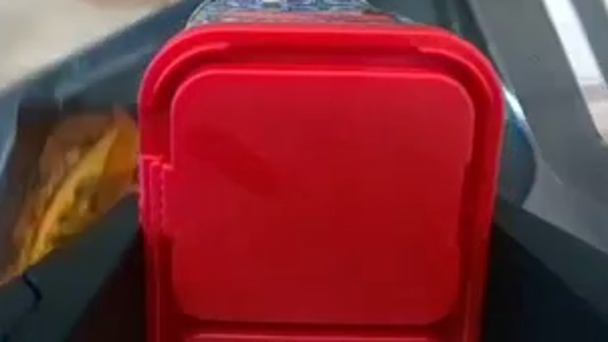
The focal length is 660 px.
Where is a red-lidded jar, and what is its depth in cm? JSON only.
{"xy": [320, 106], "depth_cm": 8.1}
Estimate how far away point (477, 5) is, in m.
0.243
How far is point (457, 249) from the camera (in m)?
0.084
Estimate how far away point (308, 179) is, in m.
0.083
